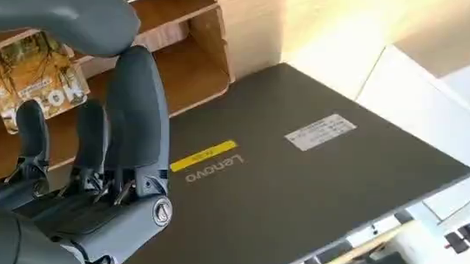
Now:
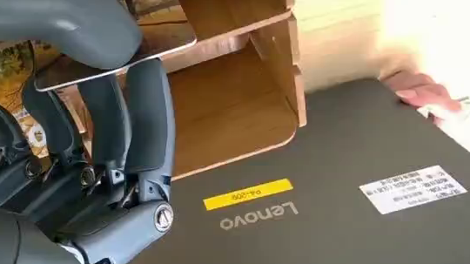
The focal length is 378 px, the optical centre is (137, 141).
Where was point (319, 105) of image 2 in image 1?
[247, 86]
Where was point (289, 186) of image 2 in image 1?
[234, 145]
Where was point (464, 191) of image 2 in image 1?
[354, 127]
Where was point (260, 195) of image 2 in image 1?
[213, 154]
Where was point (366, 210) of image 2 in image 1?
[293, 152]
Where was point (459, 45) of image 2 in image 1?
[338, 33]
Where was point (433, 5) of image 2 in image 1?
[313, 2]
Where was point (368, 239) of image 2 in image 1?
[296, 168]
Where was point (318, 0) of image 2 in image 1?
[233, 1]
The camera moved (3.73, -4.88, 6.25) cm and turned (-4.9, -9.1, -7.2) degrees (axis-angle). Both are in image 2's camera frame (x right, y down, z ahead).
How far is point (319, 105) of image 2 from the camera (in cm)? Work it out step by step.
Same point in image 1: (247, 86)
Lens distortion: small
Corrected for the turn = (247, 86) rotated by (4.9, 9.1, 7.2) degrees = (327, 67)
Parallax in y = 67 - 105 = -38 px
Pixels from centre = 67 - 141 = -74 px
Depth = (focal length * move down - pixels from centre * move ahead) / parallax = (378 * (-4.88) - (-74) * 6.25) / (-38) = (-1844.64 - (-462.5)) / (-38) = -1382.14 / (-38) = 36.4 cm
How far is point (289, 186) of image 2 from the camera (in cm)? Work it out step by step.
Same point in image 1: (234, 145)
Lens distortion: small
Corrected for the turn = (234, 145) rotated by (4.9, 9.1, 7.2) degrees = (302, 129)
Parallax in y = 129 - 186 = -57 px
Pixels from centre = 129 - 141 = -12 px
Depth = (focal length * move down - pixels from centre * move ahead) / parallax = (378 * (-4.88) - (-12) * 6.25) / (-57) = (-1844.64 - (-75)) / (-57) = -1769.64 / (-57) = 31.0 cm
